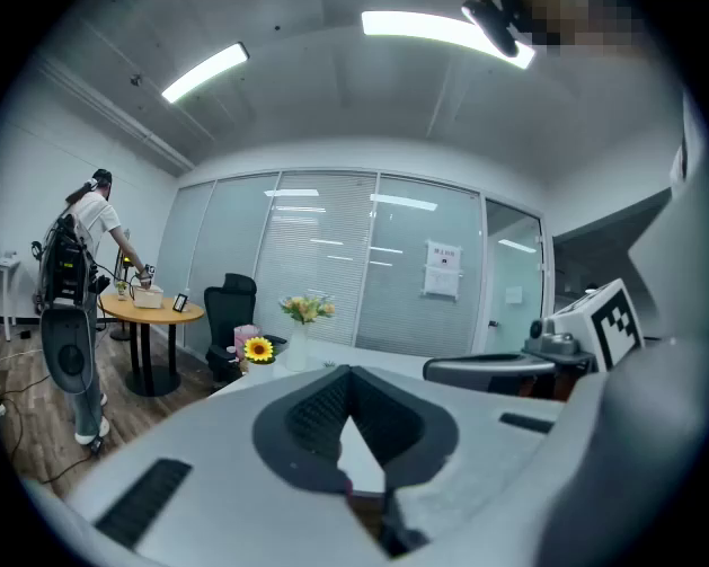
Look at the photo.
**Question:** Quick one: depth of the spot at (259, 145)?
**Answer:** 1.71 meters

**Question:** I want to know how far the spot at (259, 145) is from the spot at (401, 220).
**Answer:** 2.12 meters

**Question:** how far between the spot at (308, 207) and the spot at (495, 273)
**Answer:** 2.38 meters

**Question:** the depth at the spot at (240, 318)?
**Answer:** 1.33 meters

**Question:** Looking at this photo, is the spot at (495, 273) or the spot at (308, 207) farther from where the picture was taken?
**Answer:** The spot at (495, 273)

